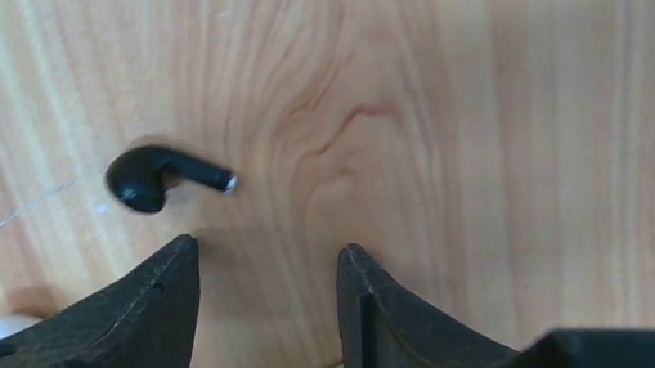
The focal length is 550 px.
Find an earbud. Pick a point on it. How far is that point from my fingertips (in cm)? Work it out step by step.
Where the fingertips would meet: pixel (265, 252), depth ≈ 14.9 cm
Earbud: pixel (139, 171), depth ≈ 13.7 cm
Forward = object depth - fingertip depth = 13.7 - 14.9 = -1.2 cm
Right of the fingertips ≈ -3.1 cm
Down from the fingertips ≈ -2.1 cm
Total distance = √(forward² + right² + down²) = √((-1.2)² + (-3.1)² + (-2.1)²) = 3.9 cm
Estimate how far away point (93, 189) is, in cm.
14.7
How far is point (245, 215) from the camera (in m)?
0.148
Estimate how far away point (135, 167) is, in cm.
13.8
